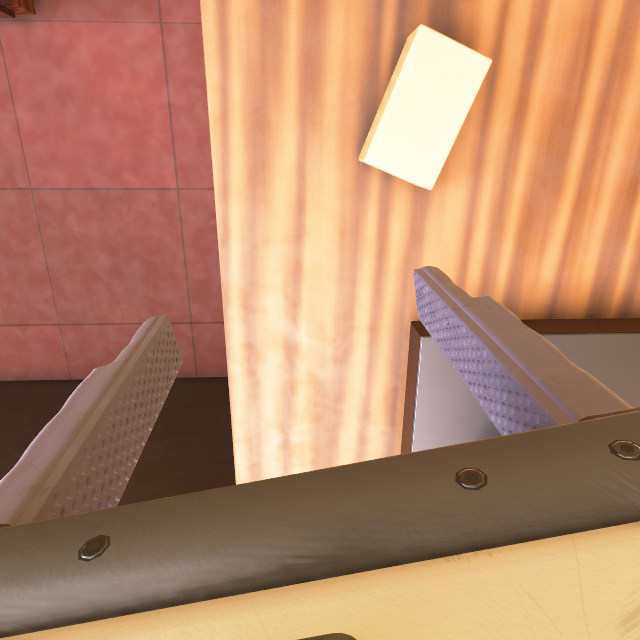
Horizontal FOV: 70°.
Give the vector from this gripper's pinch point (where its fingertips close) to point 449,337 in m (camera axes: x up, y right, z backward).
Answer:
(-0.008, 0.057, 0.043)

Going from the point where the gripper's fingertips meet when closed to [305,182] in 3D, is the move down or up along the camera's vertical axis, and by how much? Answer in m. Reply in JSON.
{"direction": "up", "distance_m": 0.117}

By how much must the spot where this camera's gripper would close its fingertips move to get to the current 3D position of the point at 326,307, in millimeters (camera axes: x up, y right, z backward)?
(10, 17, -230)

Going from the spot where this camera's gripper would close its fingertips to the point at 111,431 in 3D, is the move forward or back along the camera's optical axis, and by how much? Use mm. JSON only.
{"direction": "back", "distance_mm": 75}

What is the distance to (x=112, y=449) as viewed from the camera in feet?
0.437

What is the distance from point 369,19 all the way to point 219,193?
0.594 feet

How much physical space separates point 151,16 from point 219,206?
89.9cm

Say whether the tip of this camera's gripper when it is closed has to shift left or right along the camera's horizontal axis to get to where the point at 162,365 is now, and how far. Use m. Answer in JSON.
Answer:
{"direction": "left", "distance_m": 0.052}

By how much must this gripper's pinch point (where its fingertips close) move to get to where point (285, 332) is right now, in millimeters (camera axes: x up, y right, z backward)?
(-14, -22, -237)

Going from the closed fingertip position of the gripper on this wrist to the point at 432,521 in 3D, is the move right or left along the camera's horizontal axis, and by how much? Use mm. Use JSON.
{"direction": "right", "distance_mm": 27}

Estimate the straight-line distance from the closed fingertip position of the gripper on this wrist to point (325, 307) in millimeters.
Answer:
231

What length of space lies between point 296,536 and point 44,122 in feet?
4.307

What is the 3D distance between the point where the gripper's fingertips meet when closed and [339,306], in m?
0.233

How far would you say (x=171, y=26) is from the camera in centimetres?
103.5

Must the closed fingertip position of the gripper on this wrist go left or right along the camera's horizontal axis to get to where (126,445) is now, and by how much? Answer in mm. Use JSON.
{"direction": "left", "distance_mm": 48}

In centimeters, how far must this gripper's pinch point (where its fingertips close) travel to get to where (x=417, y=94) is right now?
22.8

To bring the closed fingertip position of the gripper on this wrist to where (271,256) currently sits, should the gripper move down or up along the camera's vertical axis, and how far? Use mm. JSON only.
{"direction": "up", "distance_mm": 56}

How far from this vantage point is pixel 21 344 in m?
1.282

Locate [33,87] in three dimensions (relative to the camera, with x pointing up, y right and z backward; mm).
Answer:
(538, -663, -1064)

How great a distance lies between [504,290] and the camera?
440mm
